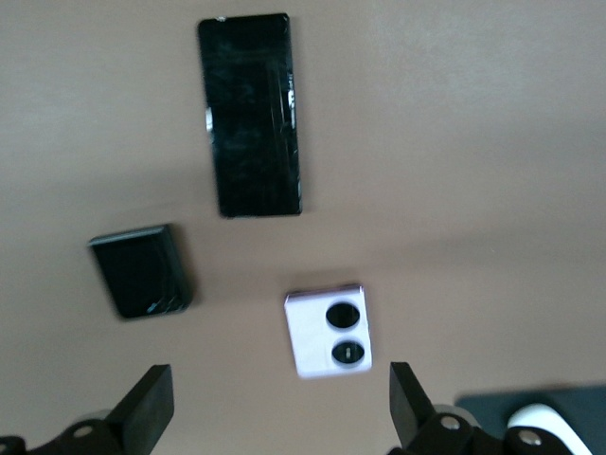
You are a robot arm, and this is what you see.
### How far is the squarish black phone at pixel (143,270) from where the picture was taken? (in cm) Roughly is fine. Tell me briefly.
Estimated at 34cm.

### What distance is point (366,220) from the camera at? (in cm) Roughly is fine. Answer in a sentence.
It's roughly 33cm from the lens.

### Seen from the camera, which is farther off, the white-lilac phone at pixel (329,333) or the long black slab phone at pixel (251,115)? Answer in a sentence.
My answer is the white-lilac phone.

### what's the real distance the long black slab phone at pixel (251,115) to the white-lilac phone at pixel (329,333)
(in cm) Roughly is fine. Tell me briefly.
Around 21cm, point to point.

